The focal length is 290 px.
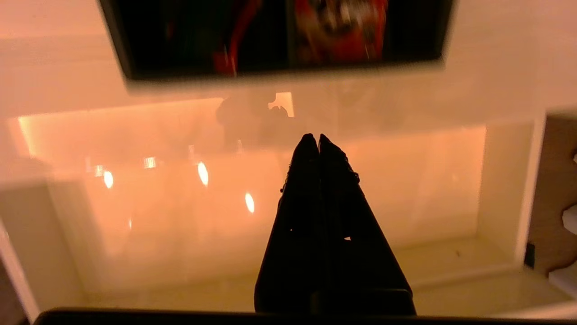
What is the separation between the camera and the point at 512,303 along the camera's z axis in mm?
317

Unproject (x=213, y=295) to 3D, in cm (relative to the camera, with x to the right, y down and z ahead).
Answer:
(-9.1, 15.7, 34.6)

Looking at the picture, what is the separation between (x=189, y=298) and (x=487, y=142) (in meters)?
0.400

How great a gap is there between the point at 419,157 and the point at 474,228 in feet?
0.498

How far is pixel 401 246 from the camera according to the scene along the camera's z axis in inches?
15.08

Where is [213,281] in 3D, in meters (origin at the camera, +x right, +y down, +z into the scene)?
(-0.094, 0.145, 0.357)

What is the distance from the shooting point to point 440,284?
345mm

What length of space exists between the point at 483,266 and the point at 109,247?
0.446 meters

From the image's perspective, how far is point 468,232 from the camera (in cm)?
39.2

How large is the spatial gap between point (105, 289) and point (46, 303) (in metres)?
0.060

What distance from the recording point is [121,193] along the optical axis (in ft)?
0.974

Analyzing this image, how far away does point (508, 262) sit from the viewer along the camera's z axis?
0.360m

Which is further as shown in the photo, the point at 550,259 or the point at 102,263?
the point at 550,259

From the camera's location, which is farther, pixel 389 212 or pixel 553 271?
pixel 553 271

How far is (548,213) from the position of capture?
2.487 feet

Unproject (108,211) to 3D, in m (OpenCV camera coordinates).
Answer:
(-0.191, 0.050, 0.303)

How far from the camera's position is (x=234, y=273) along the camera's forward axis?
0.360 m

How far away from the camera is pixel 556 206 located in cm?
75.7

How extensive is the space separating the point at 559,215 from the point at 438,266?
666mm

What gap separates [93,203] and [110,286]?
0.362 feet

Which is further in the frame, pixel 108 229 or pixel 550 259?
pixel 550 259
